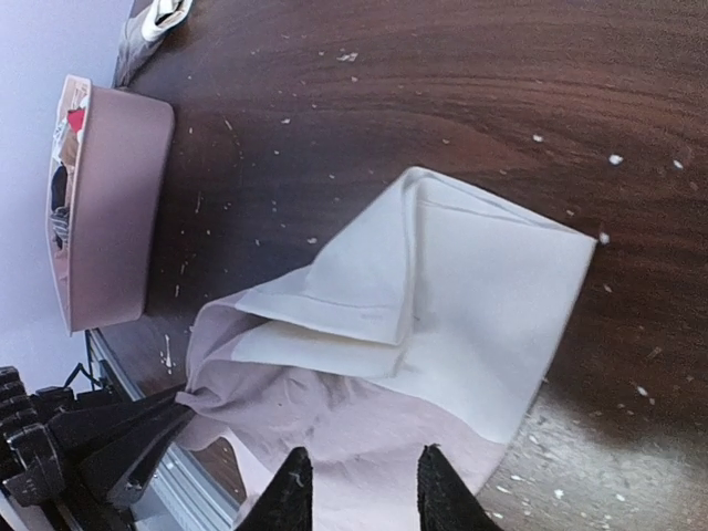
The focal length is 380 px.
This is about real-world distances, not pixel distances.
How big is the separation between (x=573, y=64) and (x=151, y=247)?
0.344 m

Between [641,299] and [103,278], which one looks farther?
[103,278]

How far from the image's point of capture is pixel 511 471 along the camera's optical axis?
0.399 feet

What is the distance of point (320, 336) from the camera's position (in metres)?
0.149

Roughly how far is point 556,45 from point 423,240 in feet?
0.294

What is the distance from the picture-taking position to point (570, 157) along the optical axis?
0.352ft

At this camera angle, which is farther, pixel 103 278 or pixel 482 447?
pixel 103 278

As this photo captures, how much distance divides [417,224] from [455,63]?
0.217 feet

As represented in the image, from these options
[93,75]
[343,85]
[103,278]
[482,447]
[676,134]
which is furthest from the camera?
[93,75]

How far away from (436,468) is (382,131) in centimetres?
12.9

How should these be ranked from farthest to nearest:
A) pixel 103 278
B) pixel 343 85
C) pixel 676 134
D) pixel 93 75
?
pixel 93 75
pixel 103 278
pixel 343 85
pixel 676 134

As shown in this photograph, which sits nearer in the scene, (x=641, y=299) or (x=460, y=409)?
(x=641, y=299)

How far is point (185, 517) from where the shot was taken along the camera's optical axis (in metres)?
0.338

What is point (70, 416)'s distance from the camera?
0.437 feet

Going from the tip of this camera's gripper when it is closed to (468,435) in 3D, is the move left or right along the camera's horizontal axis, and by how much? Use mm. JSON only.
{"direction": "right", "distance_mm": 41}

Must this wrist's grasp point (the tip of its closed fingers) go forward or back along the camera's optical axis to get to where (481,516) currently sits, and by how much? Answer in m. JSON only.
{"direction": "back", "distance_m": 0.034}

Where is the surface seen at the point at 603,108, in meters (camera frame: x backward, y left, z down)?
(-0.098, -0.080, -0.050)

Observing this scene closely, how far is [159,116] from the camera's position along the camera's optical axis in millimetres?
268

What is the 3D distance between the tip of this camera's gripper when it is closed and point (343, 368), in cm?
5.0

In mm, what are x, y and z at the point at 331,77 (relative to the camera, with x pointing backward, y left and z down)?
(-171, 14, -91)

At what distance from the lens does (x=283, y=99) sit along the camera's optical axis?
0.633ft

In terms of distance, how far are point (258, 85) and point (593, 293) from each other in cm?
20.9

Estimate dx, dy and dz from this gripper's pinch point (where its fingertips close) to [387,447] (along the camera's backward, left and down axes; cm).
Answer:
(-6.0, -1.1, 2.7)

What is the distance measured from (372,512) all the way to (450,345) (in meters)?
0.102

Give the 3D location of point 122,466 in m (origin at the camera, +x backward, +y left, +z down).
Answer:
(-0.133, 0.110, 0.094)

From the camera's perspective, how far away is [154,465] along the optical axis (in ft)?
0.553

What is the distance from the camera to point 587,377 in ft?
0.346
